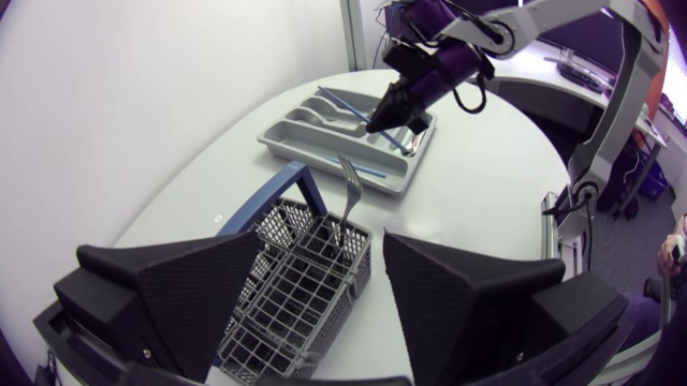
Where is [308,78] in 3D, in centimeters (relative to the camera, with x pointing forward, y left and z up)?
(103.2, 11.2, 43.3)

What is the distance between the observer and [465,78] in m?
0.267

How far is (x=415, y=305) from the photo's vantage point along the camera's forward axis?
0.216 ft

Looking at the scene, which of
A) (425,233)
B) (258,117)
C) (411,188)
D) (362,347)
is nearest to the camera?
(362,347)

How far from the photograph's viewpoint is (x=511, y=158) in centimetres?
46.5

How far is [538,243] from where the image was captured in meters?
0.311

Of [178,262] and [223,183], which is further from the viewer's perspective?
[223,183]

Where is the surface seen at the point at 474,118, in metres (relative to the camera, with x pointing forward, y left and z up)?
(0.590, -0.398, 0.159)

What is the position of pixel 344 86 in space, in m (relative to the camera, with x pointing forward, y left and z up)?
(0.819, -0.037, 0.313)

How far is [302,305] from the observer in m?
0.218

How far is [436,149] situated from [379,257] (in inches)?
11.65

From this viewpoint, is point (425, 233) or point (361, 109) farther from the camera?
point (361, 109)

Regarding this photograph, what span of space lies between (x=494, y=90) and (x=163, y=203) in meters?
2.333

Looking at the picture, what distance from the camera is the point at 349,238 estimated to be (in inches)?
11.09

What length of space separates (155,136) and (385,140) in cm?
60.9

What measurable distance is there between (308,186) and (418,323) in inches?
7.61

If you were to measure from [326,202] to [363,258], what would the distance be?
0.680ft

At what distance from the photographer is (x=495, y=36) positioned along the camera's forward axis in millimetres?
209

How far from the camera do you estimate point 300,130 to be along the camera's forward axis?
0.580 metres

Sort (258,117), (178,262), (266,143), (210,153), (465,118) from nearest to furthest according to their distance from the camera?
(178,262)
(266,143)
(465,118)
(210,153)
(258,117)

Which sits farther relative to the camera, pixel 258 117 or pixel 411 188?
pixel 258 117

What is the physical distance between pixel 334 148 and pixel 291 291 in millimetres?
373

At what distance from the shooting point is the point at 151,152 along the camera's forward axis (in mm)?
532
